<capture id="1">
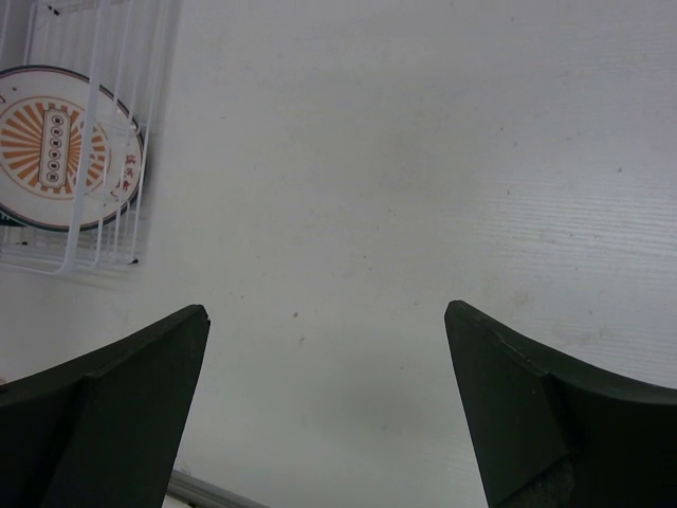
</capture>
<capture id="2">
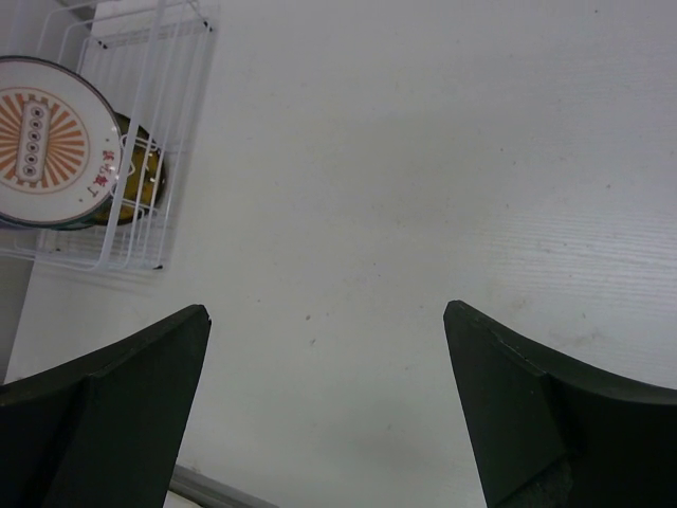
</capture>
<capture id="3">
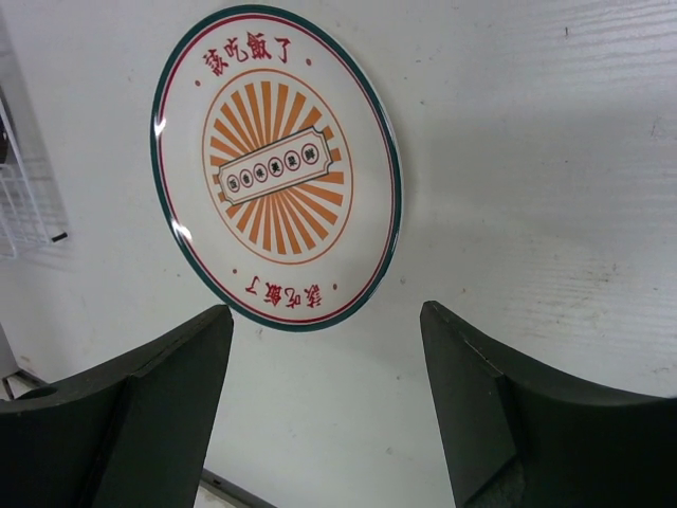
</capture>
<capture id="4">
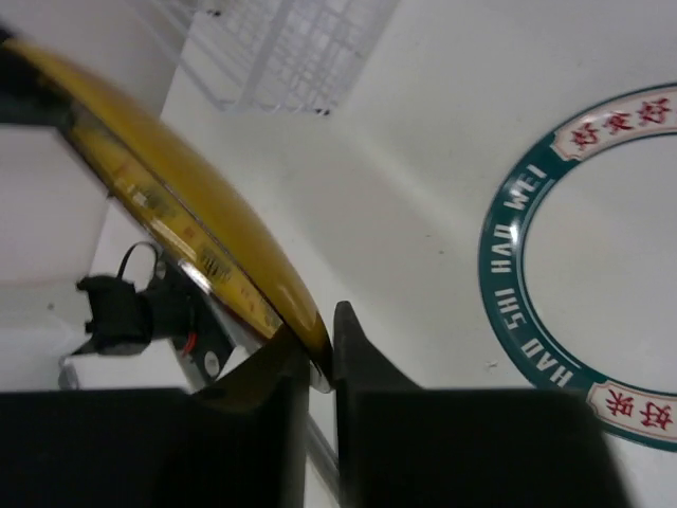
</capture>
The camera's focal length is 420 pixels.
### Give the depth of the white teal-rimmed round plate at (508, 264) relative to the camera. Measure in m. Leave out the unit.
0.258

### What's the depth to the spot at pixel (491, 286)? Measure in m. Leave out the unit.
0.260

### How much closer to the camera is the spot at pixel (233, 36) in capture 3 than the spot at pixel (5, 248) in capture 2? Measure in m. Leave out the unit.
0.505

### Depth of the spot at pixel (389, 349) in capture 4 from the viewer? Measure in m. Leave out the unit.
0.344

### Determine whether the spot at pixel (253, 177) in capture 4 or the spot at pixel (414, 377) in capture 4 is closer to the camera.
spot at pixel (414, 377) in capture 4

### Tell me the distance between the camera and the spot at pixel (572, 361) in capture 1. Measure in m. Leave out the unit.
0.088

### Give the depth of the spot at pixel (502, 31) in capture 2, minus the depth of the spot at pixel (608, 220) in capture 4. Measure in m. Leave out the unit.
0.210

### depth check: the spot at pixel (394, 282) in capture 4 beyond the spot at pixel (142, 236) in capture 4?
Nope.

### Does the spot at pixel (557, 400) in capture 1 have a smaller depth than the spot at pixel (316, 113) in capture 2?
Yep.

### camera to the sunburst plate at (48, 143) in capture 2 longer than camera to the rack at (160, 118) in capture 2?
Nope.

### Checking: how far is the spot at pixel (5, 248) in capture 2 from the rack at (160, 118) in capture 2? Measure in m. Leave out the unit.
0.378

